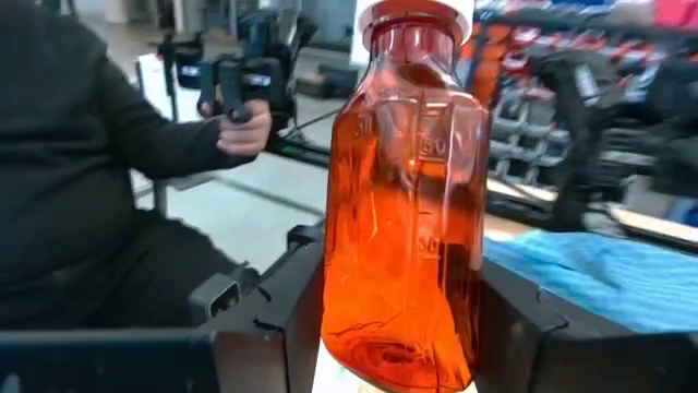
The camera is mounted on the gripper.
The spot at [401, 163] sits 3 inches from the camera.
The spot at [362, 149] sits 3 inches from the camera.
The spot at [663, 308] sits 16 inches from the camera.
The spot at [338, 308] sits 3 inches from the camera.
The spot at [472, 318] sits 3 inches from the camera.
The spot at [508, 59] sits 84 inches from the camera.
